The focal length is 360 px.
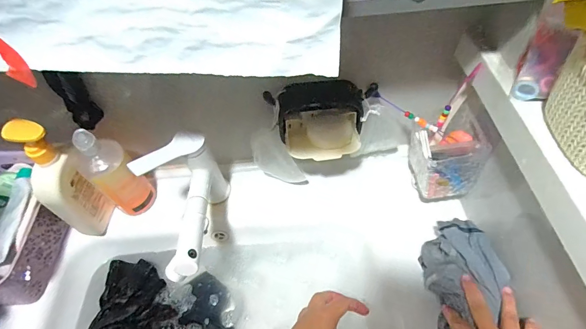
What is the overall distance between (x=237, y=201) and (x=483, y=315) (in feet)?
1.36

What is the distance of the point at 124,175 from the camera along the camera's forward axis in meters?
0.56

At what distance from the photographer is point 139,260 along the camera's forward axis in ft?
2.17

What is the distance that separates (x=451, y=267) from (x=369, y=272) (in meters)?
0.14

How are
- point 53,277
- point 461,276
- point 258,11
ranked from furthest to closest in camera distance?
1. point 53,277
2. point 461,276
3. point 258,11

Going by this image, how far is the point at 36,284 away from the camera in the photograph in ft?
1.81

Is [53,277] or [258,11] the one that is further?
[53,277]

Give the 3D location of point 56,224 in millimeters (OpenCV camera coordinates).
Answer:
(-392, 100, 601)

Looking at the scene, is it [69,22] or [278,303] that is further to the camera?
[278,303]

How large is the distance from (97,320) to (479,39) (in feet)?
2.36

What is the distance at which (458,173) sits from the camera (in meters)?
0.52

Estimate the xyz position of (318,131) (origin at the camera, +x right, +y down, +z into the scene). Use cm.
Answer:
(4.0, -5.2, 56.2)

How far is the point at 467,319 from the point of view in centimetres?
43.8

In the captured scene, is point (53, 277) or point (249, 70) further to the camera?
point (53, 277)

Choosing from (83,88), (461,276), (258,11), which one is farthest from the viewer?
(83,88)

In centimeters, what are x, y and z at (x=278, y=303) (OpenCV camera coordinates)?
(-2.5, 23.4, 60.7)

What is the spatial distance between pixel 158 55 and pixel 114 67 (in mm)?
43

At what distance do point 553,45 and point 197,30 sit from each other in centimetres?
35.2

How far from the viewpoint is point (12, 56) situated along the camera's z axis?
12.61 inches

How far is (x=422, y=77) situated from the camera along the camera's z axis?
54.8cm

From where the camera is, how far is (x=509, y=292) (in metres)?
0.45

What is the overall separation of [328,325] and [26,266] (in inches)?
17.36

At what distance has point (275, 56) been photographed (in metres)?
0.28
